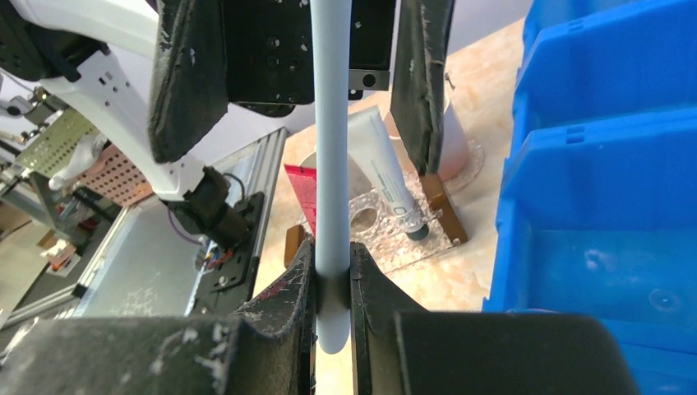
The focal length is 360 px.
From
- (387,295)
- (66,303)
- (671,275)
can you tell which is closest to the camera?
(387,295)

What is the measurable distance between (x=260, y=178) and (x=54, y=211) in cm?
365.4

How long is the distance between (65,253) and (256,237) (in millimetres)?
3826

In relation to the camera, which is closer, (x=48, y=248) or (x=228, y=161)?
(x=228, y=161)

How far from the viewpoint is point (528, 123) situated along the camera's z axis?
0.380m

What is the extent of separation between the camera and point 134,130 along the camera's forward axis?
1.397 feet

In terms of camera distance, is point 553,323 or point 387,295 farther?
point 387,295

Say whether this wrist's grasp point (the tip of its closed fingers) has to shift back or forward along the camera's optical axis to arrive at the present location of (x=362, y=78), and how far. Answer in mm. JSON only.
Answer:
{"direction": "forward", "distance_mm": 20}

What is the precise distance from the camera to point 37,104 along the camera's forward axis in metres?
0.776

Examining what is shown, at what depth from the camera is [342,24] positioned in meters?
0.095

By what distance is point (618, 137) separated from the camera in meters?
0.242

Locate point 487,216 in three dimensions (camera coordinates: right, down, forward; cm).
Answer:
(15.3, 1.8, 39.1)

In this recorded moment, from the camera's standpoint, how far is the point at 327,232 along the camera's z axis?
11.2 cm

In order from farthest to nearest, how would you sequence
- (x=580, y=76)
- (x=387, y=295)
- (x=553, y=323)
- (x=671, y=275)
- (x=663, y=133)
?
(x=580, y=76)
(x=671, y=275)
(x=663, y=133)
(x=387, y=295)
(x=553, y=323)

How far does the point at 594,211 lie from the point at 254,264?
1.457ft

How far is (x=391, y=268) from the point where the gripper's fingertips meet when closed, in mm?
263

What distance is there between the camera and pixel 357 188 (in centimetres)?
45.1

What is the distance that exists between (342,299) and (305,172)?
23.4cm

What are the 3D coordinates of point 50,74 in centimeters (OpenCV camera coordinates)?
(-30.0, -12.6, 35.3)

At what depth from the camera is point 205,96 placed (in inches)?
4.93

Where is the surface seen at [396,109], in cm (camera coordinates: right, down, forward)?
(1.8, -3.5, 13.7)

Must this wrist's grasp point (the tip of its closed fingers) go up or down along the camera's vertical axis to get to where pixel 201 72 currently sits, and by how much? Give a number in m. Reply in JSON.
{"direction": "up", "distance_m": 0.064}

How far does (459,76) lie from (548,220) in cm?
34.5

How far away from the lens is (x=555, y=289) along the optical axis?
0.306 metres

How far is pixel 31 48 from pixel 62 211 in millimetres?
3984

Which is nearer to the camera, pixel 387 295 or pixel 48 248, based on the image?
pixel 387 295

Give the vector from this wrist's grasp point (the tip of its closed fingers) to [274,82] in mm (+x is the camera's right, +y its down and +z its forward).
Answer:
(-30, -74, 12)
